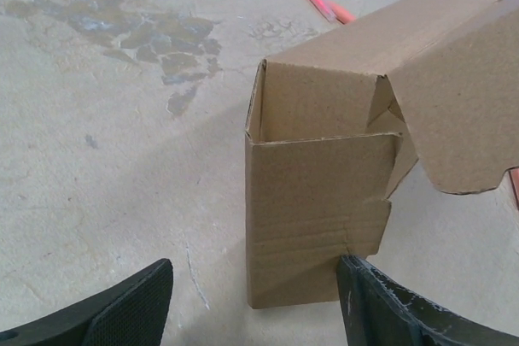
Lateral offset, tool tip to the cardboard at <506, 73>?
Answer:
Just about 5.9 cm to the right.
